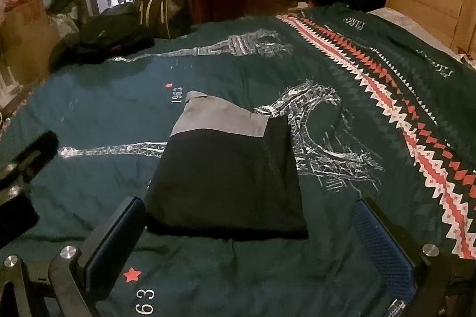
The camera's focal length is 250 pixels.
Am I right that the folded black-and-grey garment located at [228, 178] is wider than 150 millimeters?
yes
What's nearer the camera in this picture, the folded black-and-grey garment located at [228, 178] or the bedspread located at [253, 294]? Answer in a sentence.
Depth-wise, of the folded black-and-grey garment located at [228, 178] and the bedspread located at [253, 294], the nearer is the bedspread.
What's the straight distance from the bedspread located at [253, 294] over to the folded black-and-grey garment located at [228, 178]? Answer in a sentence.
The straight-line distance between the bedspread located at [253, 294] and the folded black-and-grey garment located at [228, 178] is 197 millimeters.
